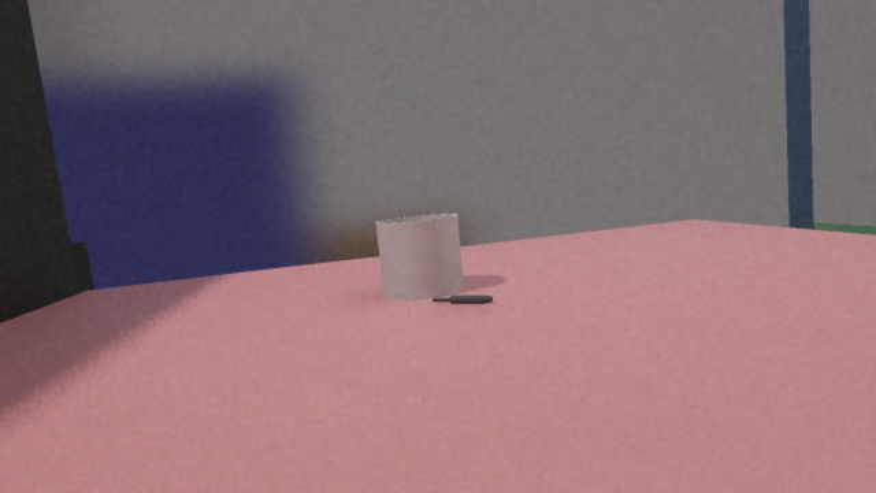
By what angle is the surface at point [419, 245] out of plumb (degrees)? 0
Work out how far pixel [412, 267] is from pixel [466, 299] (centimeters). 6.7
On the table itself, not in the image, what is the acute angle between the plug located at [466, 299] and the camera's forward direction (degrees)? 68
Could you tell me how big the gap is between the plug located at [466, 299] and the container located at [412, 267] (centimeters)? 2.4
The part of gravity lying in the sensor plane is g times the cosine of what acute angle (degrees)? 7
